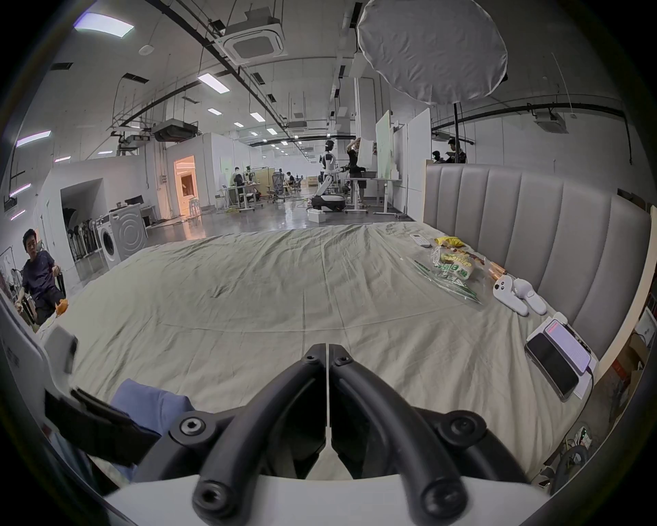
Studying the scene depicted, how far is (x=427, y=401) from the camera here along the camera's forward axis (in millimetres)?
203

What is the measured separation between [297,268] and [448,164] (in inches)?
33.52

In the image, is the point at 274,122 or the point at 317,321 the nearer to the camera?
the point at 317,321

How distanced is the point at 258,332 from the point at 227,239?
751 millimetres

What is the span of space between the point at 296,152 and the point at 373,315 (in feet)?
24.110

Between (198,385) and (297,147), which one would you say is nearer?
(198,385)

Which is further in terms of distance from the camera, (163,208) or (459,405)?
(163,208)

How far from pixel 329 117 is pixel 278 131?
2.015 metres

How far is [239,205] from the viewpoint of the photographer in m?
5.459

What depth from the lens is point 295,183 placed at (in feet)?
20.825

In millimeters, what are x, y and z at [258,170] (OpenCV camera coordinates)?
(-2465, -3267, 6040)

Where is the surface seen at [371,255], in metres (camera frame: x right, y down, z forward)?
(0.145, -0.025, 0.654)

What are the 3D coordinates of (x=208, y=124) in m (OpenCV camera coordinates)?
(-4.461, -5.146, 5.103)

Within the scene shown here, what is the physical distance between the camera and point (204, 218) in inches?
193.62

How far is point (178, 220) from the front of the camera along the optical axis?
5.060m

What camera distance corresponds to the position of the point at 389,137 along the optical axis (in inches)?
126.27

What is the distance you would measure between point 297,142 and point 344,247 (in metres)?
7.017

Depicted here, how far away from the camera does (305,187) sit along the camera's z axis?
6.422 metres

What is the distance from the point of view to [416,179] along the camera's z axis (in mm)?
2692

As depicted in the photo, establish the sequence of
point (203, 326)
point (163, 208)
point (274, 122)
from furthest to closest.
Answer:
point (274, 122) → point (163, 208) → point (203, 326)

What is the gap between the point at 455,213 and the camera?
74.2 cm

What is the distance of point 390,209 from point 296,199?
3289 mm

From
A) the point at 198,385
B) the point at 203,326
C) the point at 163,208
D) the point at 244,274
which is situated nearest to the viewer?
the point at 198,385
